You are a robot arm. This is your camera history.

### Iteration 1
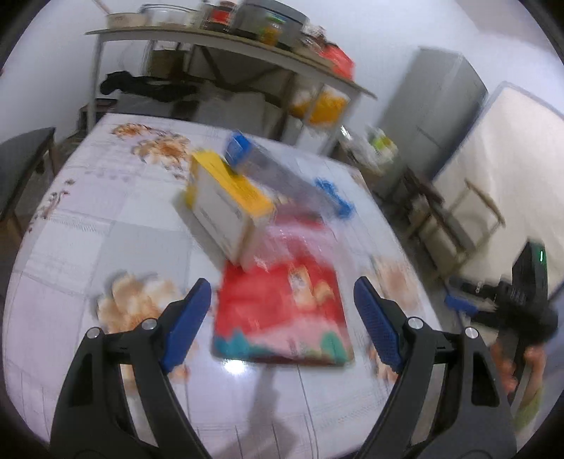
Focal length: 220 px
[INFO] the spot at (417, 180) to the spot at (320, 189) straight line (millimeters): 1383
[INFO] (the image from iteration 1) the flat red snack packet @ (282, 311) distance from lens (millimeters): 205

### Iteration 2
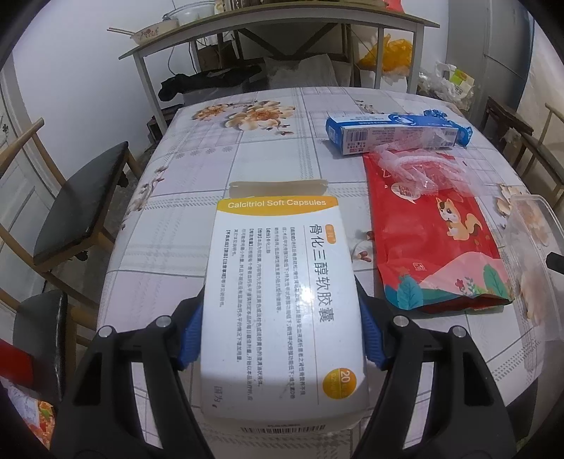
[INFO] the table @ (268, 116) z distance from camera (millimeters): 334

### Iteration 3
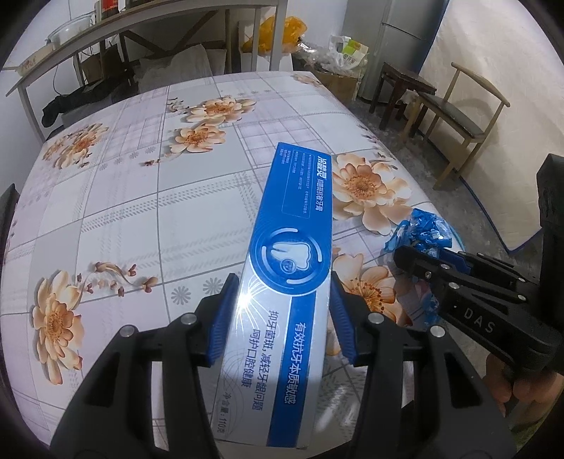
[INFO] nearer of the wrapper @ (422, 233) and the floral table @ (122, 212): wrapper
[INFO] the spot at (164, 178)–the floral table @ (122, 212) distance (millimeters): 57
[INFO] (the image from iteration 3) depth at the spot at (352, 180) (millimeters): 224
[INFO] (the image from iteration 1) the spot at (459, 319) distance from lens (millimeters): 1109
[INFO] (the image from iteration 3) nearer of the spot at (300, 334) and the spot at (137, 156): spot at (300, 334)
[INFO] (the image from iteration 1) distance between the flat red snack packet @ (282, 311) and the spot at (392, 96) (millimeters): 2434
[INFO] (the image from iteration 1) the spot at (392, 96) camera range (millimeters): 1793
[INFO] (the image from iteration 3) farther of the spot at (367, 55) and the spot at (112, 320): spot at (367, 55)
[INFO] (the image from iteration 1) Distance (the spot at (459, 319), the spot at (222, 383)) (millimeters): 1758
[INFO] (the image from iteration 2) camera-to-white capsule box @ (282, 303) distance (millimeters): 88
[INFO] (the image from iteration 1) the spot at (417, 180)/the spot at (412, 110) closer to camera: spot at (417, 180)
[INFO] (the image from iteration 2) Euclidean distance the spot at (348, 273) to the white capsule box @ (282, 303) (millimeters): 34
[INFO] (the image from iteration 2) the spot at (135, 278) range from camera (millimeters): 158
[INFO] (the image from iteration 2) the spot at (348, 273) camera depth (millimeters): 97
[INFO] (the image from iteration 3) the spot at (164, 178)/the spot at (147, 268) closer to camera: spot at (147, 268)
